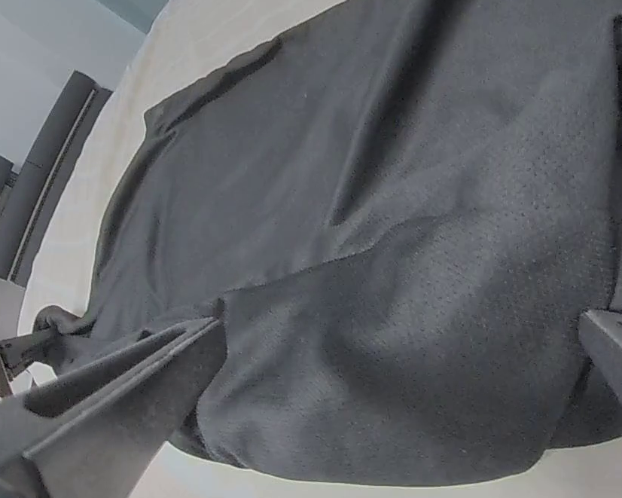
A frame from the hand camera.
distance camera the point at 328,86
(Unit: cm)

~23.0 centimeters

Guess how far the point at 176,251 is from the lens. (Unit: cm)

~31.1 centimeters

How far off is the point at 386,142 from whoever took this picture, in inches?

~6.7 inches

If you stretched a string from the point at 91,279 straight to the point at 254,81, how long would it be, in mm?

~325 millimeters

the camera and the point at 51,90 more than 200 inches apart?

no

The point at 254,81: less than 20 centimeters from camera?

no

